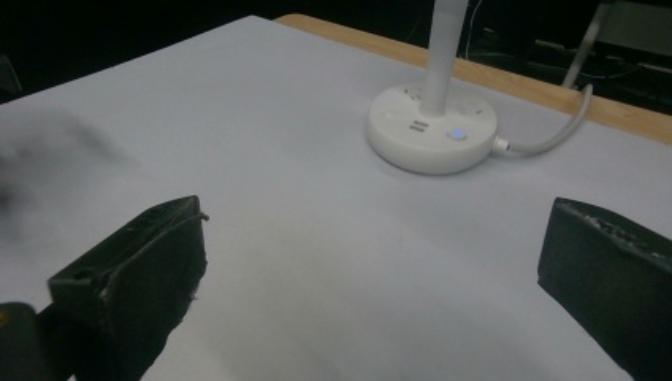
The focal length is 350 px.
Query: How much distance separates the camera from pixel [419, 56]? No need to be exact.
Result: About 51 centimeters
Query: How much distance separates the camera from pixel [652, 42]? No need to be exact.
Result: About 133 centimeters
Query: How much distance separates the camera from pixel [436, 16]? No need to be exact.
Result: About 25 centimeters
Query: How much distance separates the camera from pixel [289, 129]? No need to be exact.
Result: About 35 centimeters
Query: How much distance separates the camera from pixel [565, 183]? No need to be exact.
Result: About 29 centimeters
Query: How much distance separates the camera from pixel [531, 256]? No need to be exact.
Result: About 24 centimeters
